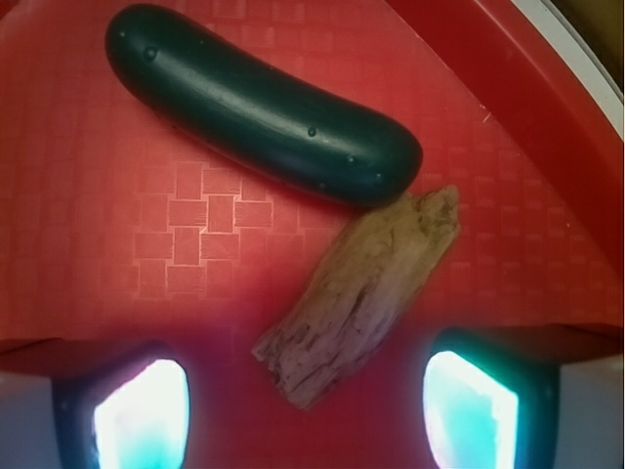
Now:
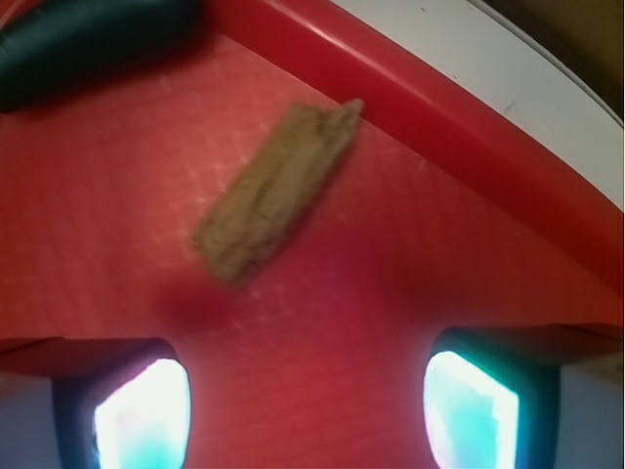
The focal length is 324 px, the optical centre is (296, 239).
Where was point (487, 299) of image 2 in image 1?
[534, 300]
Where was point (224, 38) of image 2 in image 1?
out of view
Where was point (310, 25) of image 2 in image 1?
out of view
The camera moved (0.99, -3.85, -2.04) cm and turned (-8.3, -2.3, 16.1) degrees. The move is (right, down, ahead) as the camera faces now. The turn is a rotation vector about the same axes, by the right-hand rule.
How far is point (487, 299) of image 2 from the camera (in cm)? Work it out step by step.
Match in image 1: (534, 300)
Lens distortion: too large to triangulate
Depth ≈ 11.5 cm
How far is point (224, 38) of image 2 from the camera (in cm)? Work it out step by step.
Match in image 1: out of view, so can't triangulate
Depth ≈ 10.1 cm
